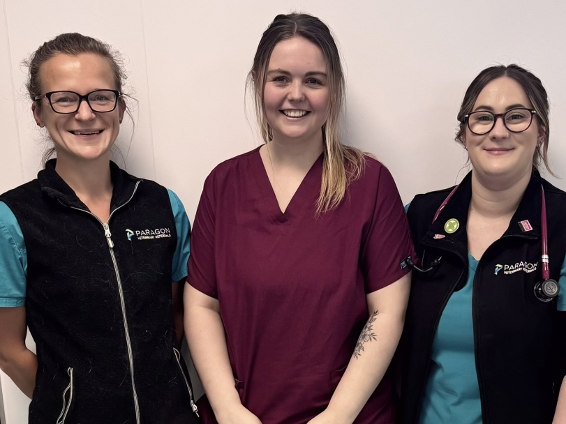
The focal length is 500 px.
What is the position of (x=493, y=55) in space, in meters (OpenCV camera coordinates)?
(0.63, -0.47, 1.50)

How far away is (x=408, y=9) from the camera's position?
1498mm

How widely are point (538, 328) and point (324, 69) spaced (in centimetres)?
79

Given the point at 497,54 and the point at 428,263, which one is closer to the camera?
the point at 428,263

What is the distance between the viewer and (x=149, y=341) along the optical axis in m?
1.25

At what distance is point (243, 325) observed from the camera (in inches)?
50.1

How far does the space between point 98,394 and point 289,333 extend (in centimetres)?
48

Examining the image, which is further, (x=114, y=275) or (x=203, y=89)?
(x=203, y=89)

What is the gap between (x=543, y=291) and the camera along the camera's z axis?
1146mm

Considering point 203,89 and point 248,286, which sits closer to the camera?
point 248,286

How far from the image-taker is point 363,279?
1.27 metres

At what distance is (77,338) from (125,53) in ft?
2.82

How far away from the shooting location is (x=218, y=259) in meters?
1.29

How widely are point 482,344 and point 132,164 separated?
114 cm

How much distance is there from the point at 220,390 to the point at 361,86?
961 mm

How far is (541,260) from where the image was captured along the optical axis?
1.17 m

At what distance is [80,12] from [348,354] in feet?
4.16

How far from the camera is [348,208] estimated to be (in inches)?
49.6

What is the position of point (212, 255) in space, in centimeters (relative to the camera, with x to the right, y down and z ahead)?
(-19, 11, 132)

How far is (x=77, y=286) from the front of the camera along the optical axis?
47.0 inches

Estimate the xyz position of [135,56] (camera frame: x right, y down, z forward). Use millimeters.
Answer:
(-455, -477, 1546)
